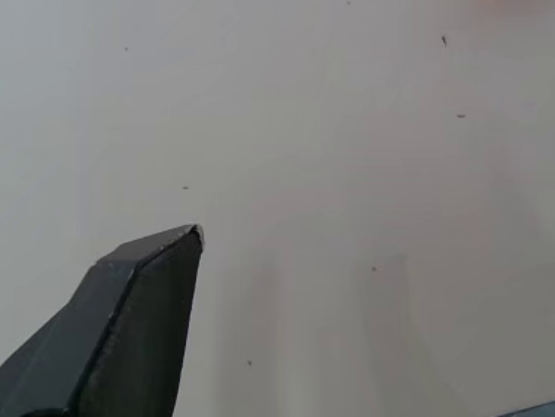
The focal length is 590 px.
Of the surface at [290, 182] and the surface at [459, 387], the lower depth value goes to the surface at [459, 387].
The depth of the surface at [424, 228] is 16 centimeters.
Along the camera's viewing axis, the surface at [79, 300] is 7 centimeters out.
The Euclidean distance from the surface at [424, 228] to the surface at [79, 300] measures 11 centimeters.
